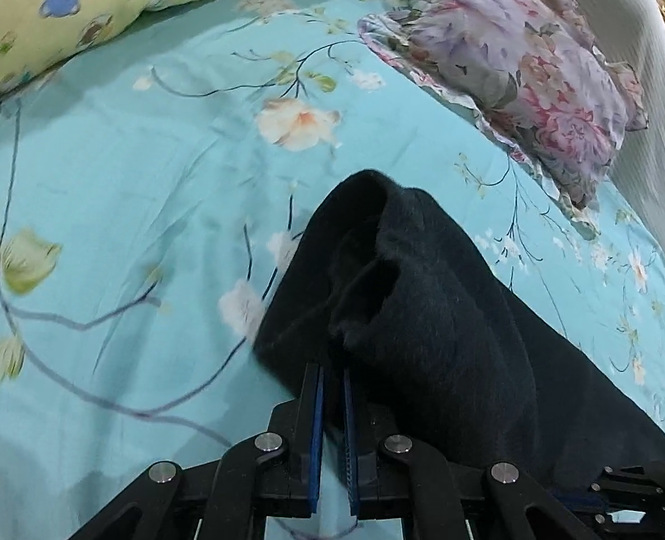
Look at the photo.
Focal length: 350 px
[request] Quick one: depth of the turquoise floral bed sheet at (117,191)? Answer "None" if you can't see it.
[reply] Close to 142 mm.
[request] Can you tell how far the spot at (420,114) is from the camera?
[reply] Somewhere near 306 mm.
